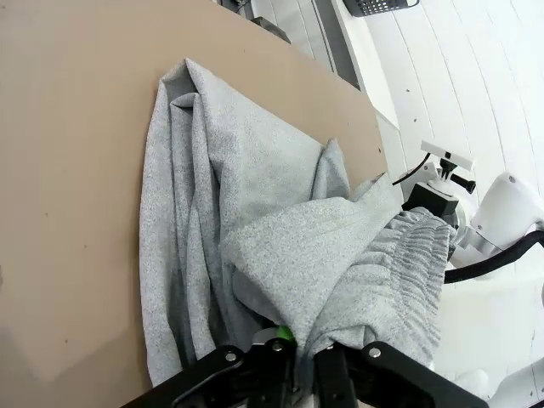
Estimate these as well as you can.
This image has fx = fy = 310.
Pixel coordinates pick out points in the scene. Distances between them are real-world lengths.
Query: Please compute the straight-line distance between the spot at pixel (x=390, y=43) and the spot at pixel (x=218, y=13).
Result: The distance is about 167.4 cm.
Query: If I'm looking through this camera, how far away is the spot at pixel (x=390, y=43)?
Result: 151.8 cm, roughly.
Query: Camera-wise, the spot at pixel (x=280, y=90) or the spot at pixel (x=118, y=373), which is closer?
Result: The spot at pixel (x=118, y=373) sits closer.
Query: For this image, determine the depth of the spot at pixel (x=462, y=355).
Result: Looks like 153.8 cm.
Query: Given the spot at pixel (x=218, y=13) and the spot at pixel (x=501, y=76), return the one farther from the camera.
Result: My answer is the spot at pixel (x=501, y=76).
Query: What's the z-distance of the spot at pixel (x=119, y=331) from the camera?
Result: Close to 12.6 cm.
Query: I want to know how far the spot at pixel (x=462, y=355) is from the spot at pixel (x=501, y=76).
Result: Roughly 170.7 cm.
